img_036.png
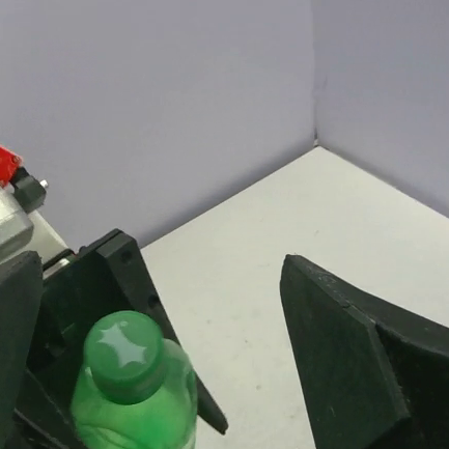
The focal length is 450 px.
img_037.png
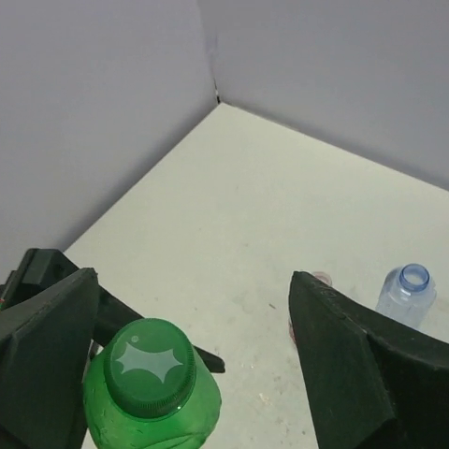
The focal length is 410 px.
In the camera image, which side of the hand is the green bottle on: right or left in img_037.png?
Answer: left
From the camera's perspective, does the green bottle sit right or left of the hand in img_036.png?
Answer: left
